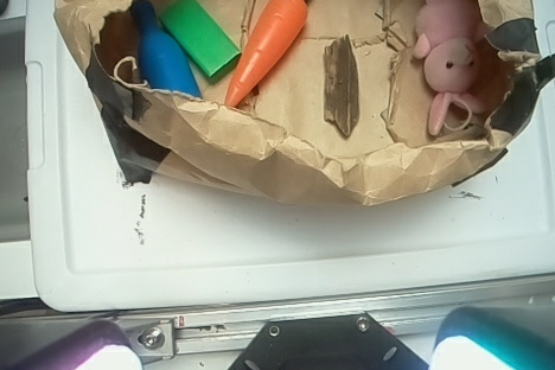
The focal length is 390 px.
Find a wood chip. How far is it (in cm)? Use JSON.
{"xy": [342, 85], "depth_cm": 29.1}
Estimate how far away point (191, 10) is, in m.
0.287
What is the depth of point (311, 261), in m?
0.286
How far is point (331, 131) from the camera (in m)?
0.291
